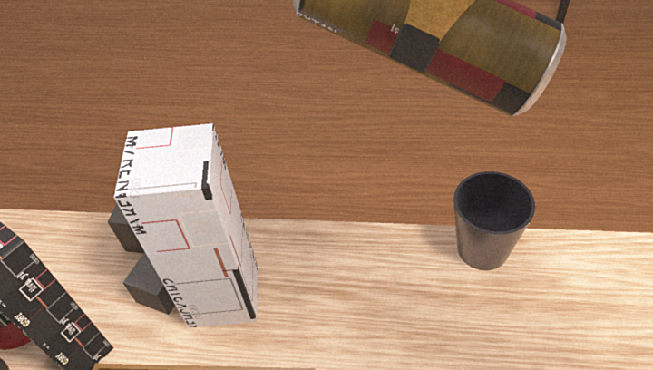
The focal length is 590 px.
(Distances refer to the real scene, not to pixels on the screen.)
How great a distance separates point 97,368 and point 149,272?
0.327ft

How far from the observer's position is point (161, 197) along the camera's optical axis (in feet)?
1.386

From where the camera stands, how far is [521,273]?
1.934 feet

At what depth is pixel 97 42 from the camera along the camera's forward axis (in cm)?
207.8

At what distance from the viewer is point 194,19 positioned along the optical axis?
83.62 inches

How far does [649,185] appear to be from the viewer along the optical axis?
1.503 meters

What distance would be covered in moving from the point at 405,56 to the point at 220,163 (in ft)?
0.754

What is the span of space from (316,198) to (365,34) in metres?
1.267

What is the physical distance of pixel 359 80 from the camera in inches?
72.76

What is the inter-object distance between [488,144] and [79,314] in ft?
4.350

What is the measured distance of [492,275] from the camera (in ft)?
1.938

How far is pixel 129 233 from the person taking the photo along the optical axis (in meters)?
0.612

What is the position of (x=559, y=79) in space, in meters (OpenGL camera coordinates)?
(0.712, 0.323, -1.784)

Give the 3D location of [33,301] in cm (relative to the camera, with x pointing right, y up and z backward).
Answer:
(-22.8, -9.1, -46.2)

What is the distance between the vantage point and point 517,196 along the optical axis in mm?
570

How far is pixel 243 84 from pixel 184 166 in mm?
1483

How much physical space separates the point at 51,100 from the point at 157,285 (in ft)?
5.094

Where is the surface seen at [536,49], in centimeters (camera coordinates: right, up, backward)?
(10.1, 6.5, -28.1)
